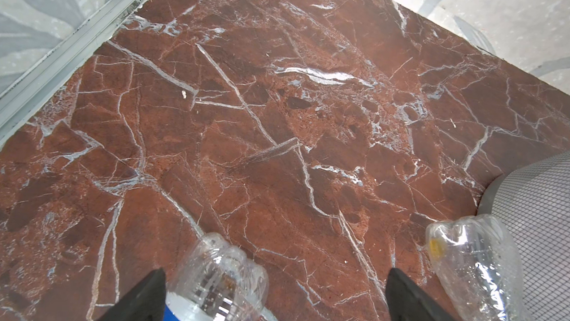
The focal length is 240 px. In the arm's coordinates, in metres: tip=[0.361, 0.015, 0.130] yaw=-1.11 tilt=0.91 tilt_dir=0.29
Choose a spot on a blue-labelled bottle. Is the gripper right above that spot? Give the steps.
Blue-labelled bottle: at (207, 298)
Where the gripper would land: (249, 278)
Error right in the picture ≈ -0.026 m
Error up in the picture ≈ -0.010 m
Picture right, in the arm's axes = (cos(yaw), sin(yaw)) = (cos(-1.11), sin(-1.11)) = (0.445, -0.896)
Picture up, in the arm's axes = (-sin(yaw), cos(yaw)) = (0.896, 0.445)
Move = error right * picture right + error up * picture up = -0.026 * (0.445, -0.896) + (-0.010) * (0.896, 0.445) = (-0.021, 0.019) m
Target = tip + move = (0.361, 0.015) + (-0.021, 0.019) = (0.340, 0.034) m
Length of the move = sqrt((-0.021)^2 + 0.019^2) = 0.028 m
Lined up (within 0.02 m)? 0.028 >= 0.02, so no
